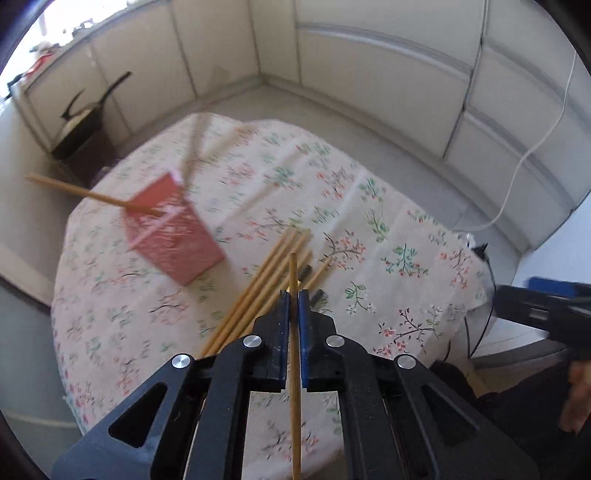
From the viewpoint of this photo, the pink perforated holder @ [174, 233] is 7.2 in away.
The camera is separated from the floral tablecloth @ [369, 222] by 10.6 in.
The distance between the lens and the point at [273, 68] is 37.6 in.
The range from the camera to the point at [202, 211] is 11.7 in.
